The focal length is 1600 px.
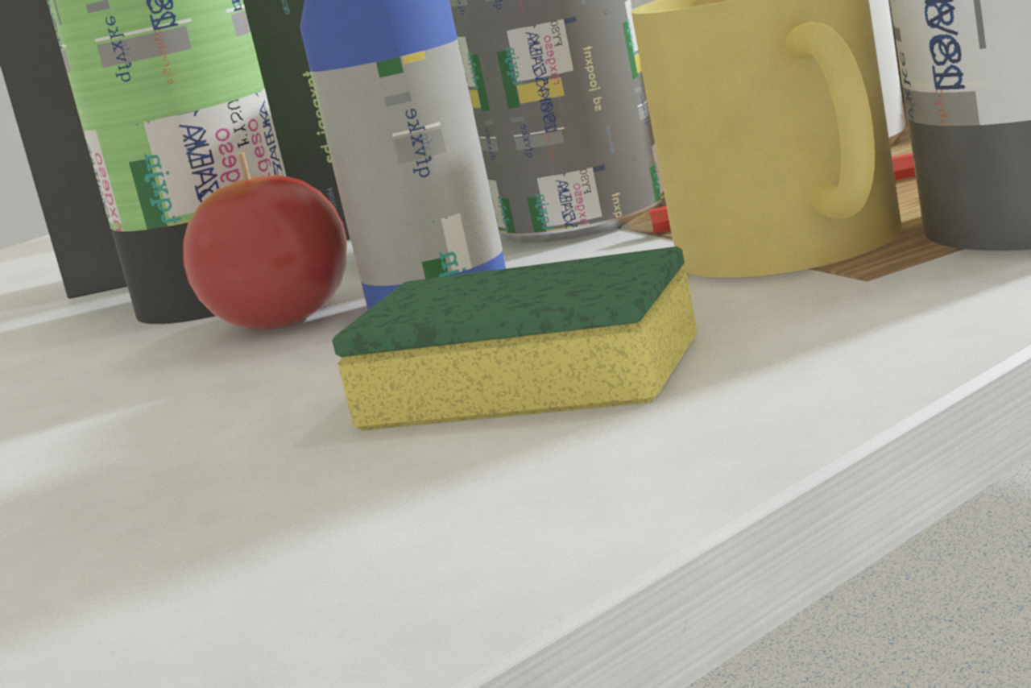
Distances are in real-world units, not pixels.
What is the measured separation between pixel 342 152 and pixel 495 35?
0.332 ft

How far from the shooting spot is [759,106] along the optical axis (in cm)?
51.1

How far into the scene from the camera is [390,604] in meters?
0.336

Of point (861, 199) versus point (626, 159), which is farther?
point (626, 159)

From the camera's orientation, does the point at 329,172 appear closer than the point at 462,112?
No

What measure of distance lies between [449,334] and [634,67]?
0.242 m

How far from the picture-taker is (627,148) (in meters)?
0.641

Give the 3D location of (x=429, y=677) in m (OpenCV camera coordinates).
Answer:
(-0.016, 0.062, 0.300)

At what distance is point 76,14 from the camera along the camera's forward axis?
0.623 m

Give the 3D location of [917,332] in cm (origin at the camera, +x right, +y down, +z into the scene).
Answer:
(11.0, -0.3, 44.0)

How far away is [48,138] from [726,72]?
0.361 m

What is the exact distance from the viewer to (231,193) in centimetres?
58.6

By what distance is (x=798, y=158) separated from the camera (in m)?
0.514

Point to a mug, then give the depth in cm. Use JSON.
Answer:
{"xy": [768, 132], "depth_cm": 51.3}

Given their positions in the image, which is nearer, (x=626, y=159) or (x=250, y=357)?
(x=250, y=357)

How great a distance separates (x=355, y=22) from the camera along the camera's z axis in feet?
1.768

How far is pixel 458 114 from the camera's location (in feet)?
1.833

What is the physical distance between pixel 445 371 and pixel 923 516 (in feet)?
0.445
